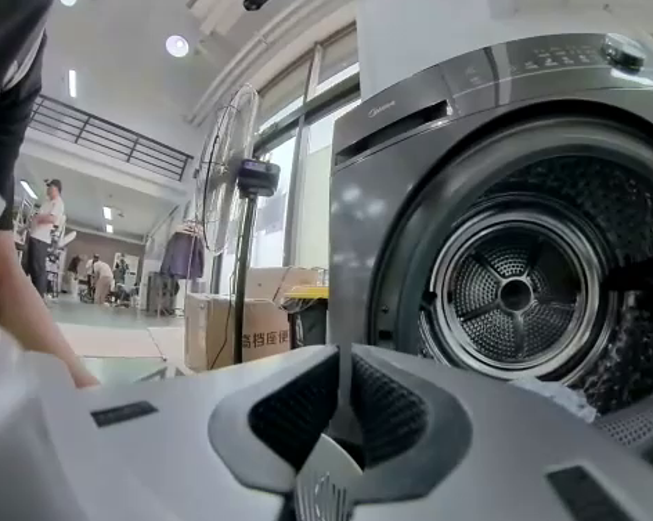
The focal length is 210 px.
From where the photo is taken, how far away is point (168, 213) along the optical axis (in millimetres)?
3927

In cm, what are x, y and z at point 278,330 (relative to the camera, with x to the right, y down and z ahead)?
(-27.6, 40.6, 117.8)

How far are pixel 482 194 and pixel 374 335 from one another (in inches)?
8.08

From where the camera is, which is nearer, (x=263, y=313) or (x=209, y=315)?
(x=209, y=315)

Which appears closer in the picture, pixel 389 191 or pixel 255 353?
pixel 389 191

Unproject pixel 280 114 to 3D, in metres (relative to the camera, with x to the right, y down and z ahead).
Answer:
(-0.717, -2.128, 2.633)

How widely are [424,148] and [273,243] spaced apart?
205.6 cm

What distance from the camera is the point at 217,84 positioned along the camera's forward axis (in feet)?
10.34

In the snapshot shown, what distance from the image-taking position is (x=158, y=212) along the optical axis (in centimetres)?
386.3

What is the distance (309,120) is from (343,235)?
8.042 feet

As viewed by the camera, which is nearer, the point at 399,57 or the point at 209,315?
the point at 209,315

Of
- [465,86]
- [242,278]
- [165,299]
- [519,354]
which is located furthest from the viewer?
[165,299]

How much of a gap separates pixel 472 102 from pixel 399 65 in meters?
1.60

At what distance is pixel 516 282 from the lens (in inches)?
18.32

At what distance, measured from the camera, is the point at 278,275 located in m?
1.29

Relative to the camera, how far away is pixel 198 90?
330.1 centimetres

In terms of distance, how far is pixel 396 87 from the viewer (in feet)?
0.83

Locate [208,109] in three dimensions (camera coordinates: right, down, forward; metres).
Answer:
(-2.707, -3.271, 3.690)

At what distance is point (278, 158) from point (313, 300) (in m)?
2.25

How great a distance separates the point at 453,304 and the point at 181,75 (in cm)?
558.6

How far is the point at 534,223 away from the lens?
0.43 meters

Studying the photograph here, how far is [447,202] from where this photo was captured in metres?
0.20

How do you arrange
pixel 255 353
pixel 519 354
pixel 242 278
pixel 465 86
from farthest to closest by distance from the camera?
1. pixel 255 353
2. pixel 242 278
3. pixel 519 354
4. pixel 465 86
